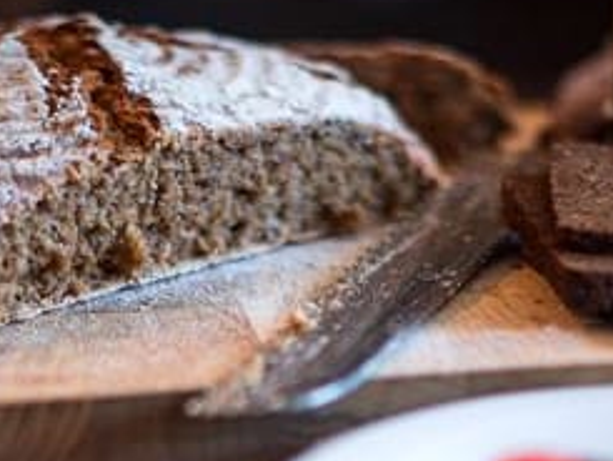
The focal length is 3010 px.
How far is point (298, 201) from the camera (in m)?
0.903
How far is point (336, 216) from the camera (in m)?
0.914
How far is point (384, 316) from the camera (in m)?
0.797
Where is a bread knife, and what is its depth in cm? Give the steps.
Position in the image: (369, 306)
Edges: (196, 417), (499, 179)
Apparent size = sqrt((499 - 196)**2 + (417 - 179)**2) = 385 px
True size ~ 10.4 cm
Distance = focal length * true size / apparent size = 3010 * 10.4 / 385 = 81.3 cm
